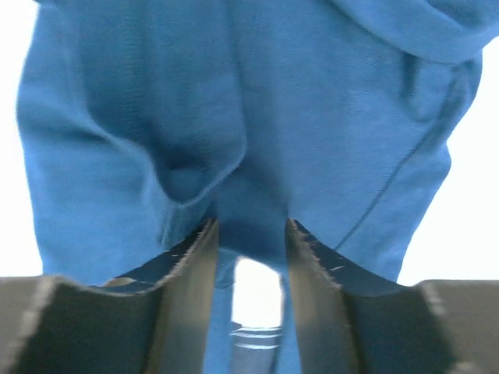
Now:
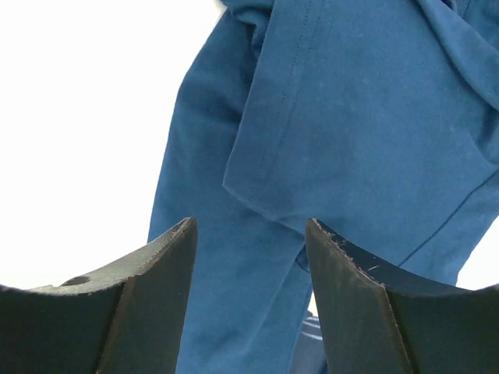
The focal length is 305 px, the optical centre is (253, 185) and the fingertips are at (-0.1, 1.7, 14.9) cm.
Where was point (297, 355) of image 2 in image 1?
[234, 368]
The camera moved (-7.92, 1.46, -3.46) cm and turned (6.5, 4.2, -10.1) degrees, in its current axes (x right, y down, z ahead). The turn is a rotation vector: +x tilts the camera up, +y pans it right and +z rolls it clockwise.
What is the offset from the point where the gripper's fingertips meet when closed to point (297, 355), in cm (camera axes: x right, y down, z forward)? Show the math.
Same point in image 1: (234, 368)
Lens distortion: small
Corrected for the turn = (234, 368) rotated by (-6.5, -4.2, 10.1) degrees = (171, 412)
Shift in x = 171 - 297 = -126 px
Pixels from centre = 171 - 253 = -82 px
Depth = (focal length * move right - pixels from centre * move ahead) / shift = (305 * (-7.92) - (-82) * (-3.46)) / (-126) = (-2415.6 - 283.72) / (-126) = -2699.32 / (-126) = 21.4 cm
Right of the camera: about 3.1 cm
Down from the camera: about 12.2 cm
From the fingertips = (right, down, depth) - fingertips = (3.1, 12.2, 21.4) - (-0.1, 1.7, 14.9) = (3.2, 10.5, 6.5) cm
Is that point where the fingertips would close? no
